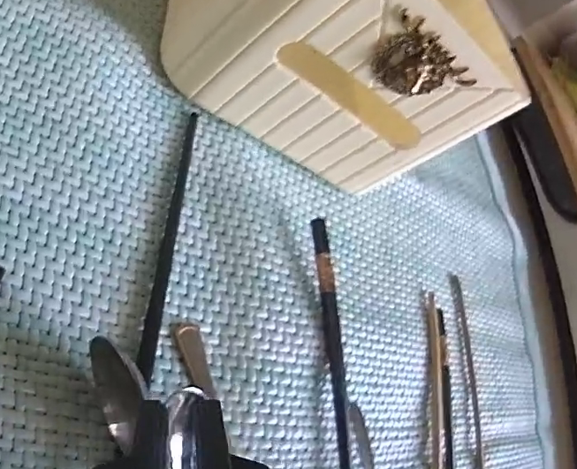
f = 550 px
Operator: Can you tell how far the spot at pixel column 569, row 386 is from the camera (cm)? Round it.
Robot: 55cm
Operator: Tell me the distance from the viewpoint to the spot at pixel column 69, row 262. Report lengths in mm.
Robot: 190mm
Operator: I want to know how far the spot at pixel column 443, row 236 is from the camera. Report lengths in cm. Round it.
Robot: 42cm
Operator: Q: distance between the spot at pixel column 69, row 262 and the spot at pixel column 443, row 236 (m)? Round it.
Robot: 0.31m
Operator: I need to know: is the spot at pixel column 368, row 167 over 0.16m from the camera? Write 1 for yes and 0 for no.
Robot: 1
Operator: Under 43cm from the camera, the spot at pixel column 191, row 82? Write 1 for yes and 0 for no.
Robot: 1
